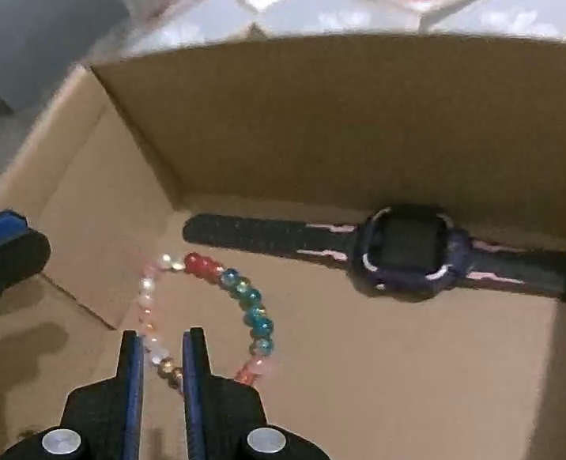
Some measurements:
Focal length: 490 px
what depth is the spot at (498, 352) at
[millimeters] 192mm
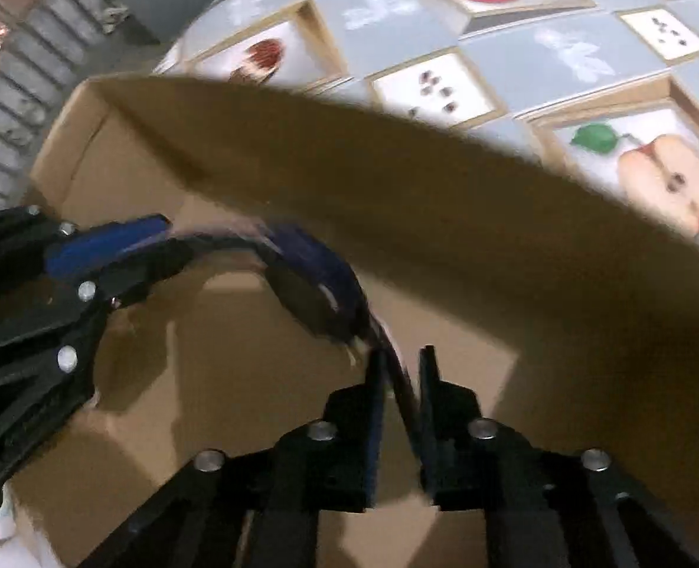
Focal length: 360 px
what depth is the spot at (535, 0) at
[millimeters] 194mm
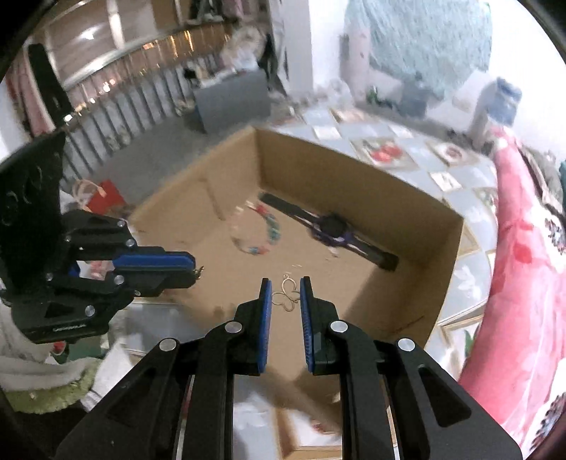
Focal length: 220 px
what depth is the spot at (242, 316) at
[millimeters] 89mm
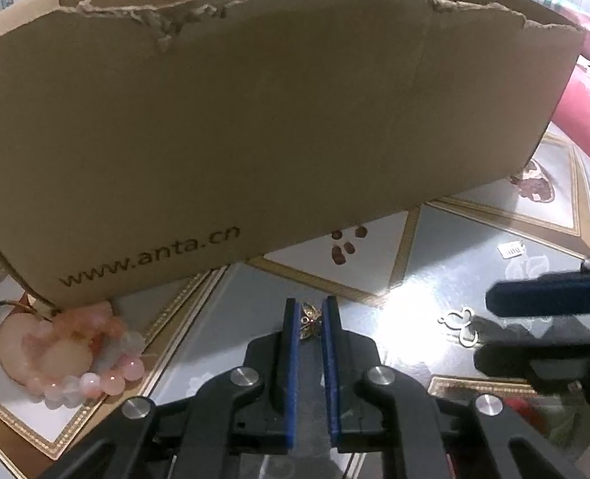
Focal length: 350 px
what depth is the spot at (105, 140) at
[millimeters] 81mm
